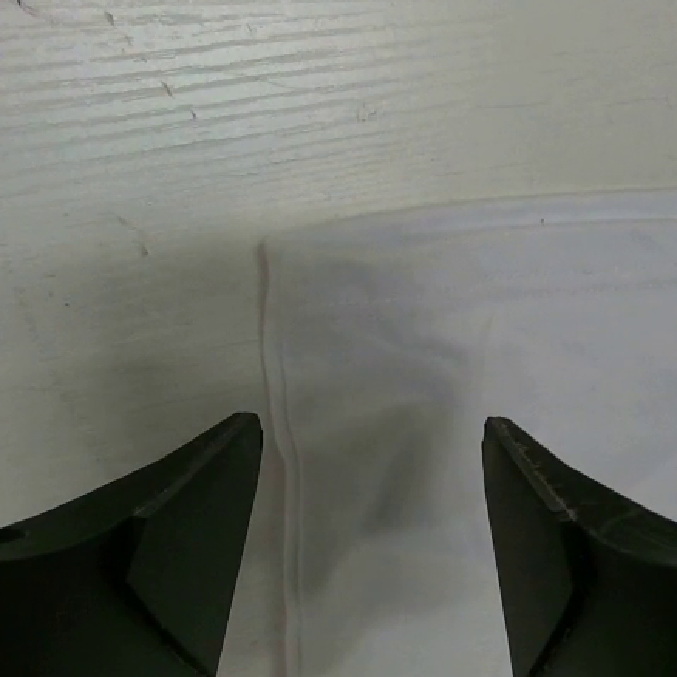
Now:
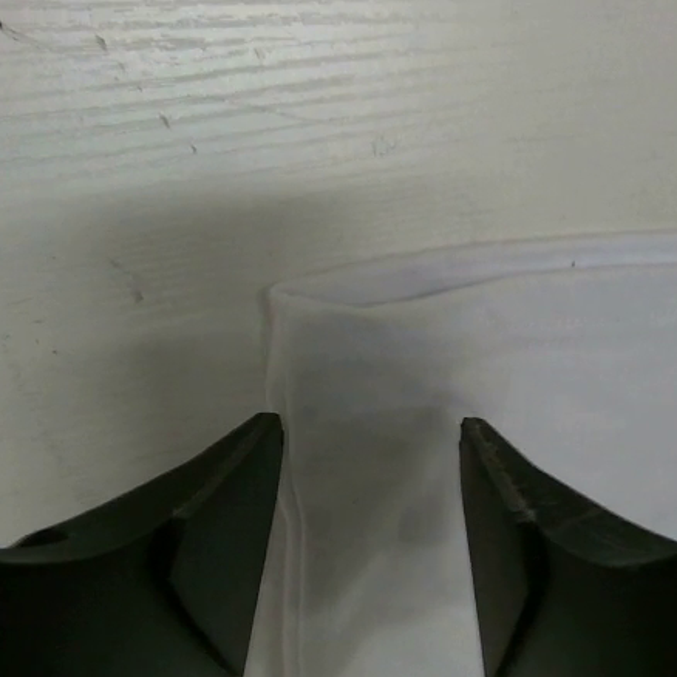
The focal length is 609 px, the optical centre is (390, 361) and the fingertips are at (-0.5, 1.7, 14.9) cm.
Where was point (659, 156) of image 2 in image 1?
[615, 122]
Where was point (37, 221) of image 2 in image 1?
[51, 181]
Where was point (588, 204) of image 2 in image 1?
[553, 165]
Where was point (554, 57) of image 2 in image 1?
[516, 32]
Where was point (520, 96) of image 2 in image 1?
[487, 67]
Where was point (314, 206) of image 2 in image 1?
[304, 168]
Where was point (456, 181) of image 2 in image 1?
[432, 144]
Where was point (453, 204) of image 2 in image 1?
[430, 166]
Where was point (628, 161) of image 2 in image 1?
[587, 126]
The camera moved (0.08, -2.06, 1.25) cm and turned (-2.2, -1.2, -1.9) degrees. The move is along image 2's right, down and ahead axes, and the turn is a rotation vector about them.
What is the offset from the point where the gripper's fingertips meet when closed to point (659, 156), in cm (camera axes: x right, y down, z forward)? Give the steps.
In image 1: (615, 122)
Lens distortion: small
With the camera's turn undone = (615, 122) rotated by (2.2, 1.2, 1.9) degrees = (642, 101)
Parallax in y = 101 - 156 = -55 px
Pixels from centre = 101 - 361 = -260 px
Depth = (focal length × move down - pixels from centre × move ahead) / parallax = (609 × (-2.06) - (-260) × 1.25) / (-55) = (-1254.54 - (-325)) / (-55) = -929.54 / (-55) = 16.9 cm
Right of the camera = (x - centre x) × depth / focal length = (659 - 390) × 16.9 / 609 = 7.5 cm
Down from the camera = (y - centre y) × depth / focal length = (156 - 361) × 16.9 / 609 = -5.7 cm
Offset = (right, down, depth) - fingertips = (7.5, -5.7, 16.9) - (-0.5, 1.7, 14.9) = (8.0, -7.4, 2.0) cm
Would closing now pinch that exact spot? no
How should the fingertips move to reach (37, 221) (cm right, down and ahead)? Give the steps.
In image 1: (51, 181)
Lens distortion: small
With the camera's turn undone = (51, 181) rotated by (2.2, 1.2, 1.9) degrees = (70, 146)
Parallax in y = 146 - 221 = -75 px
Pixels from centre = 146 - 361 = -215 px
Depth = (focal length × move down - pixels from centre × move ahead) / parallax = (609 × (-2.06) - (-215) × 1.25) / (-75) = (-1254.54 - (-268.75)) / (-75) = -985.79 / (-75) = 13.1 cm
Right of the camera = (x - centre x) × depth / focal length = (37 - 390) × 13.1 / 609 = -7.6 cm
Down from the camera = (y - centre y) × depth / focal length = (221 - 361) × 13.1 / 609 = -3.0 cm
Offset = (right, down, depth) - fingertips = (-7.6, -3.0, 13.1) - (-0.5, 1.7, 14.9) = (-7.1, -4.7, -1.8) cm
Would closing now pinch that exact spot? no
